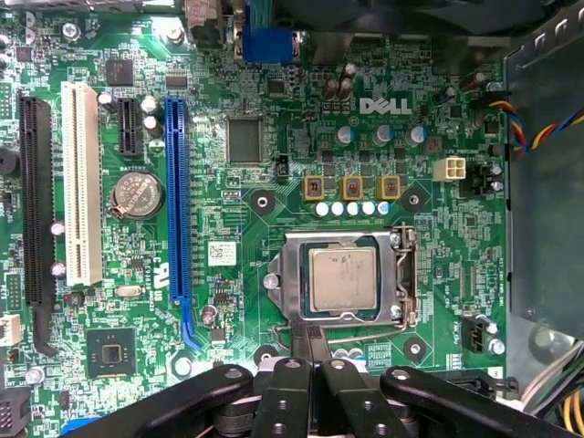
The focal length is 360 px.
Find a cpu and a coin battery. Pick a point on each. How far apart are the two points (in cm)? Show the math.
Cpu: pixel (344, 280), depth ≈ 17.2 cm
Coin battery: pixel (138, 193), depth ≈ 16.1 cm
Gap across the image ≈ 10.2 cm
Depth gap = 17.2 − 16.1 = 1.1 cm
Straight-line distance = √(gap across the image² + depth gap²) = √(10.2² + 1.1²) = 10.3 cm
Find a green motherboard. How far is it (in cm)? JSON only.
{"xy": [275, 119], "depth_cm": 17.3}
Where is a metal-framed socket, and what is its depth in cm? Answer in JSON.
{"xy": [290, 275], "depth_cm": 17.1}
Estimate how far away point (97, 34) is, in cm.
16.5
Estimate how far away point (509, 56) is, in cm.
18.5
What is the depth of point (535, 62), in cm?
17.4
